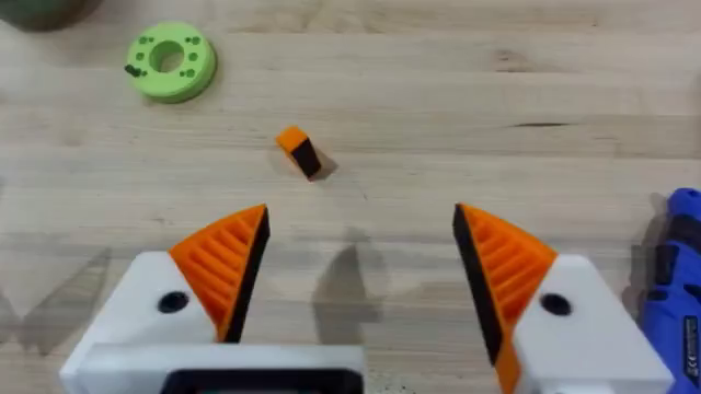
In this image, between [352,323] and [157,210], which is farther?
[157,210]

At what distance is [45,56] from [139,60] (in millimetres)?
122

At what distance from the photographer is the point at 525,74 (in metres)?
0.413

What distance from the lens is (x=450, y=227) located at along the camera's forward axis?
0.381 meters

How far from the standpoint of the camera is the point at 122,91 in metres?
0.433

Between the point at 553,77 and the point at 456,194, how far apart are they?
16.2cm

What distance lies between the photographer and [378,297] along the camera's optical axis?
1.211 feet

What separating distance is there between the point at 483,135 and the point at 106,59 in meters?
0.416

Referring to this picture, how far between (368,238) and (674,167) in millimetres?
299

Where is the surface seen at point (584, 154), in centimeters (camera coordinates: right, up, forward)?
(22.3, 3.6, 39.0)

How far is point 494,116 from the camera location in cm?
40.5

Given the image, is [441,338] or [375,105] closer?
[441,338]

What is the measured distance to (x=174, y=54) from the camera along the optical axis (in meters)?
0.438

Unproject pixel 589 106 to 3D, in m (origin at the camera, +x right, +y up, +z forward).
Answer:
(0.235, 0.085, 0.401)

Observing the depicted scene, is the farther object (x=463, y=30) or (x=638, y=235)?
(x=463, y=30)

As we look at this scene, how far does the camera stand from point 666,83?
0.402m

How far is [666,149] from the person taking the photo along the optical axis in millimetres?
386

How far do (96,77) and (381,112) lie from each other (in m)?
0.314

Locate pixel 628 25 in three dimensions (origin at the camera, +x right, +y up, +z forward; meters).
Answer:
(0.286, 0.174, 0.420)

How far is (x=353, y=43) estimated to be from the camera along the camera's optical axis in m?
0.432

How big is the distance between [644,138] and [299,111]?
13.49 inches
